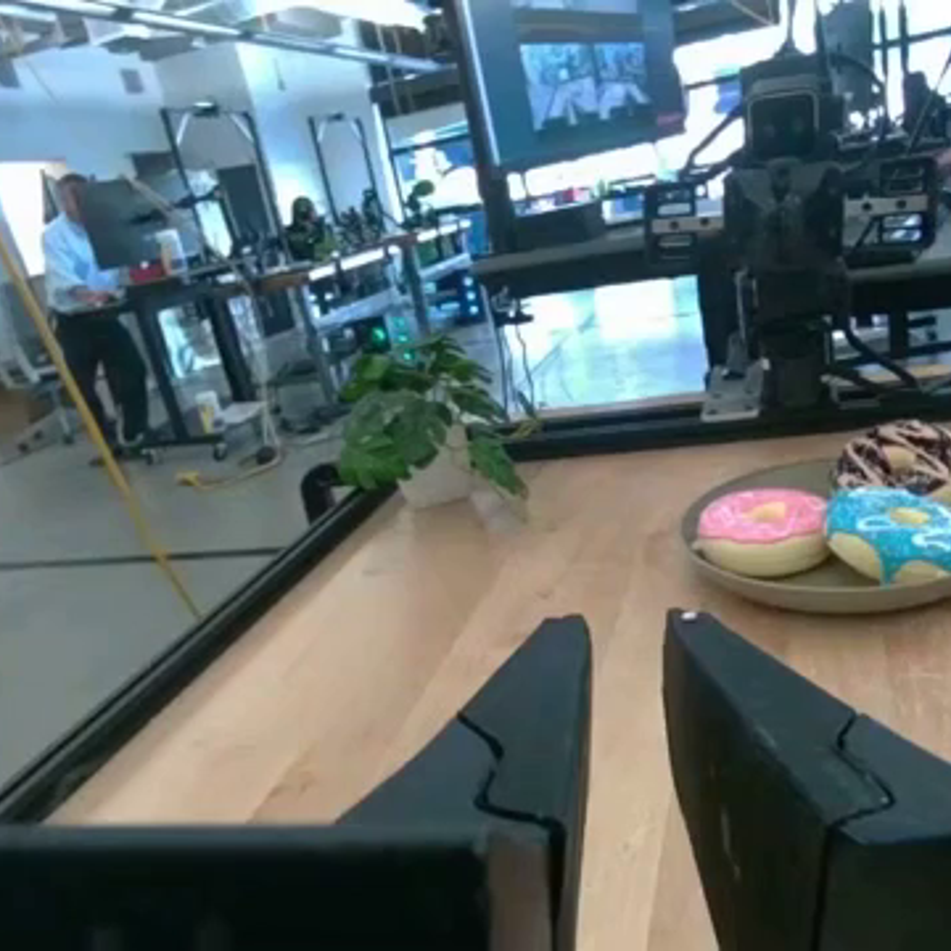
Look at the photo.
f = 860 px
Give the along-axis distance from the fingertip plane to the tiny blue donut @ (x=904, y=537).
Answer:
12.4 inches
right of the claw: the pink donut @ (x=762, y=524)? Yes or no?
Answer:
yes
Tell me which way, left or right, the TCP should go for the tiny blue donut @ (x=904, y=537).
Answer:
right
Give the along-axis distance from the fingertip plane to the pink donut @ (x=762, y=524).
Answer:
14.4 inches
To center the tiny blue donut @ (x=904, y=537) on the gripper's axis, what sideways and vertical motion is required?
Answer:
7.1 inches to the right; 4.9 inches down
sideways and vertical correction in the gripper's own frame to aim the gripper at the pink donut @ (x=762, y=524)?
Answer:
4.7 inches to the right; 5.4 inches down
